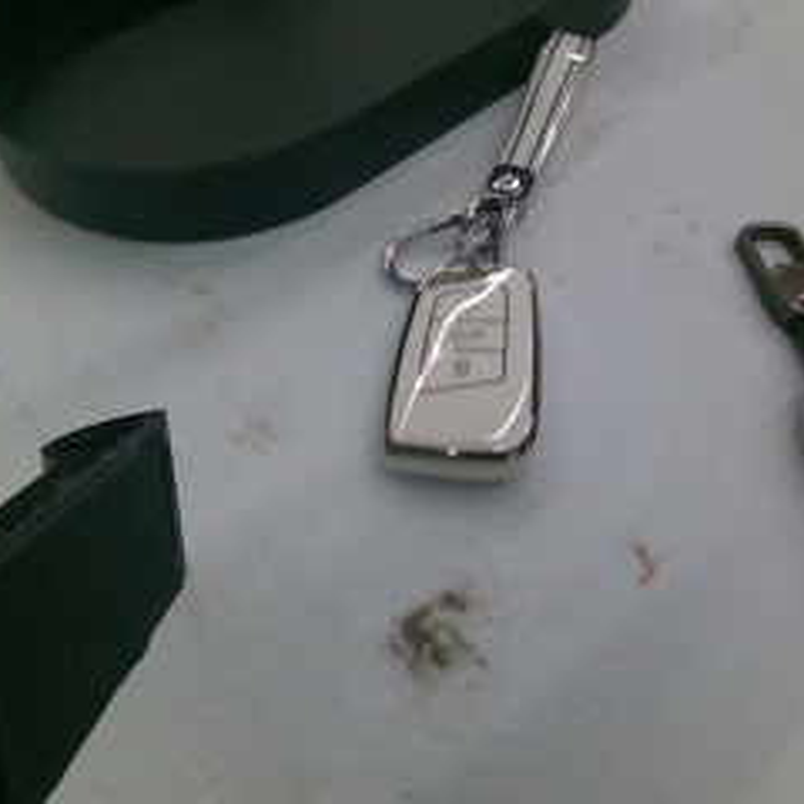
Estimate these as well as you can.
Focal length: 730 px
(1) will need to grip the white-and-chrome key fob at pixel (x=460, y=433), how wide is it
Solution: roughly 3.7 cm
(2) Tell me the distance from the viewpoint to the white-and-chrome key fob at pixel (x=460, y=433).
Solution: roughly 18.2 cm
